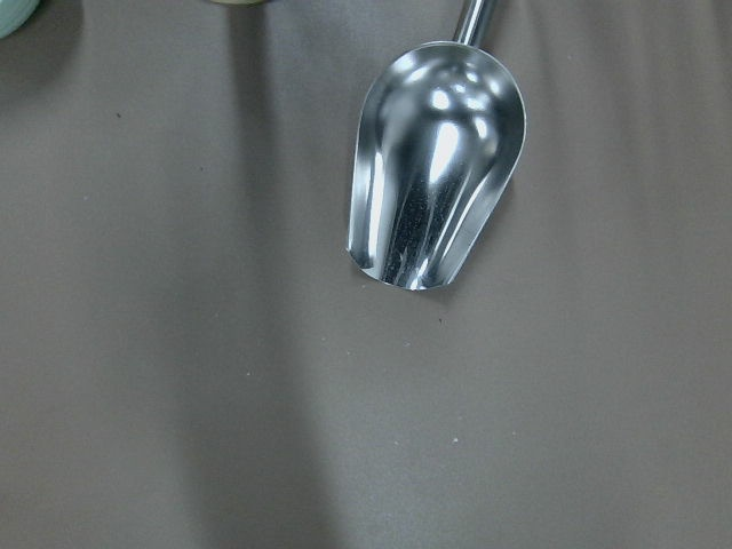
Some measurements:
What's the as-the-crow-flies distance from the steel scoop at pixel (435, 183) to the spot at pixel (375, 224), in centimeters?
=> 4.5cm
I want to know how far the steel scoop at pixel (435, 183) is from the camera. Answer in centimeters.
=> 32.3cm
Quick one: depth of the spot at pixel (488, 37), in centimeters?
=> 35.0cm
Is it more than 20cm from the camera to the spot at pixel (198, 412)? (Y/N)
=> Y
